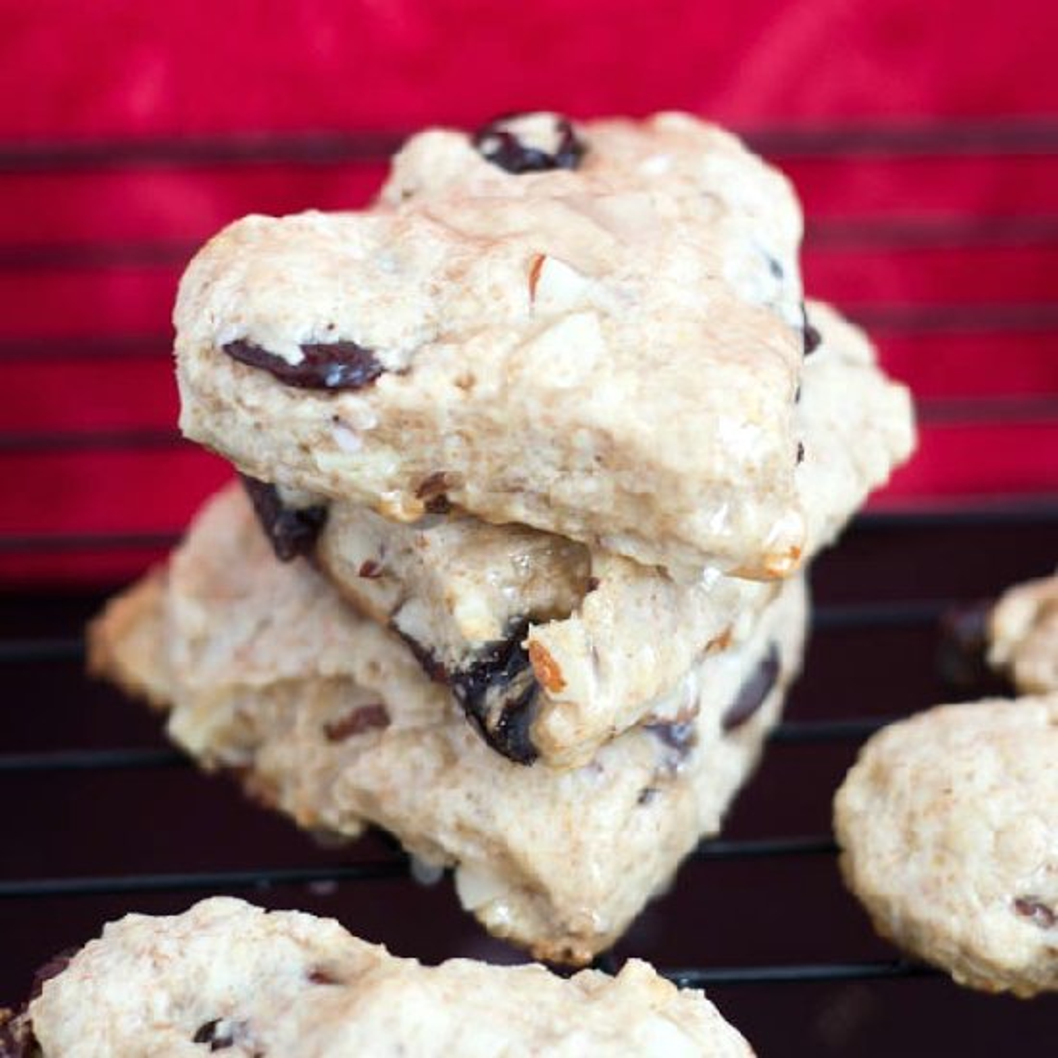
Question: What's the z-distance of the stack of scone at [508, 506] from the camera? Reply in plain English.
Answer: The depth is 29.1 cm.

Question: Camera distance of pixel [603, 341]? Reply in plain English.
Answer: I'd estimate 28.6 cm.

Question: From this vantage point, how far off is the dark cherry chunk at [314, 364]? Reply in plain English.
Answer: The dark cherry chunk at [314, 364] sits about 28.6 cm away.

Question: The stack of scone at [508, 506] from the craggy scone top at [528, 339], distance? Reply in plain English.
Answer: Roughly 1.8 cm in a straight line.

